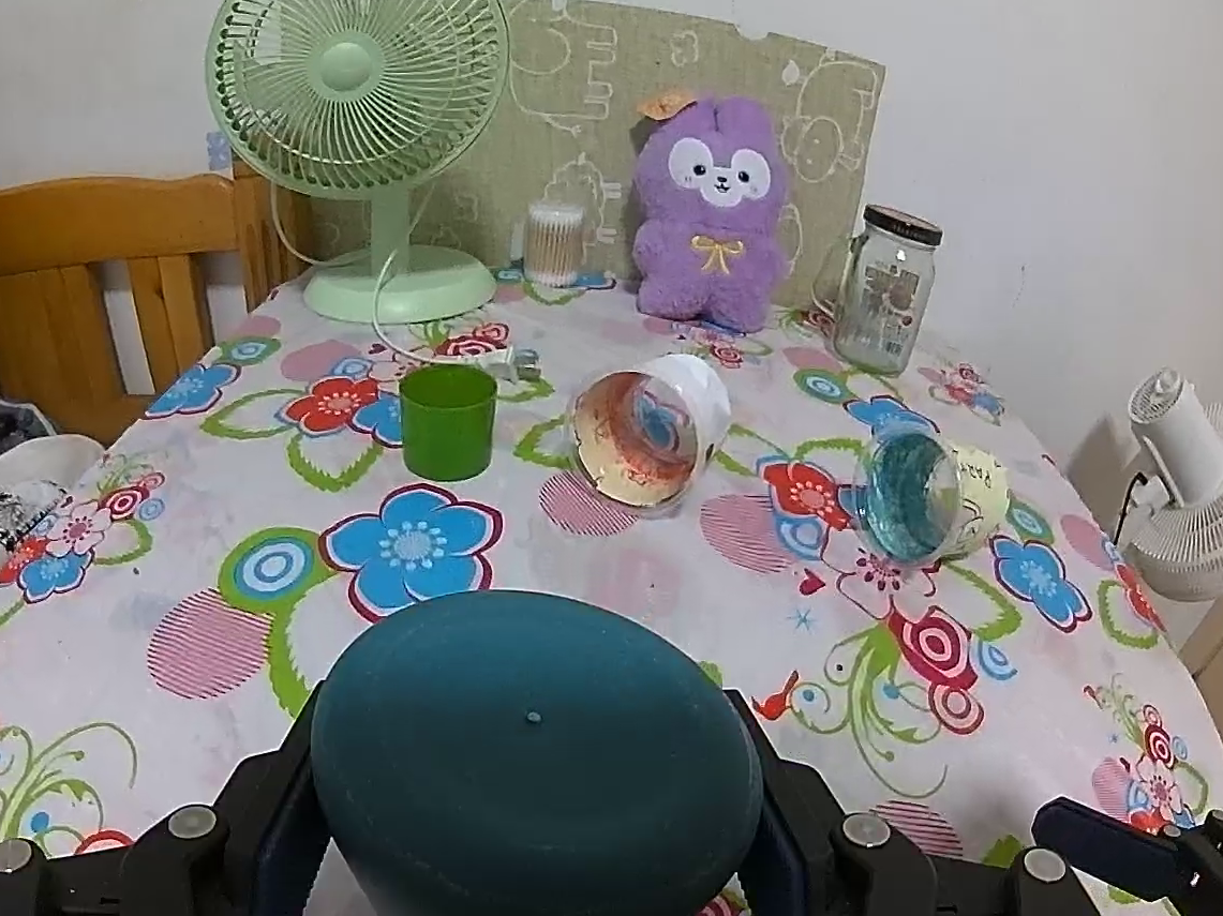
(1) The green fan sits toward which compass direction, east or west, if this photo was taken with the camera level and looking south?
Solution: east
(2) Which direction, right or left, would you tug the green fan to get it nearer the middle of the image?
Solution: right
